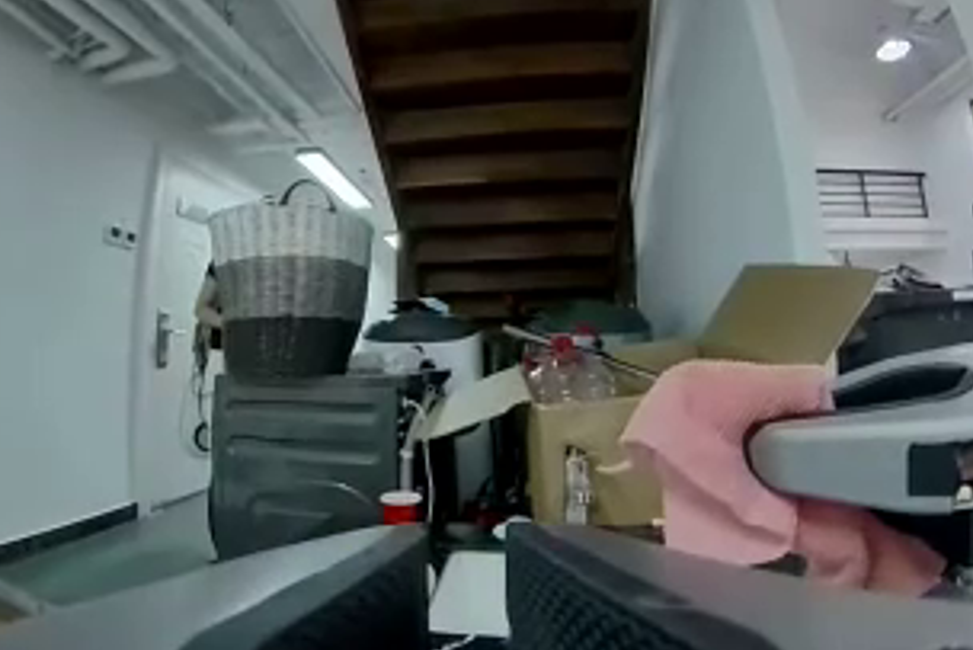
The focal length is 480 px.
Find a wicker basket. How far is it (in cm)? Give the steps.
Pixel: (286, 264)
Edges: (287, 195), (308, 376)
Size in pixels = sqrt((308 - 287)**2 + (376 - 195)**2) = 182 px
Physical size ~ 43.8 cm
Depth = focal length * physical size / size in pixels = 480 * 43.8 / 182 = 115.5 cm
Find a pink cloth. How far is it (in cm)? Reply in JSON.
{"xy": [692, 427], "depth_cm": 17.9}
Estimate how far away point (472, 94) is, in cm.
218.7
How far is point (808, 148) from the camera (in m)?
1.136
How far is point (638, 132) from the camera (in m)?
2.195
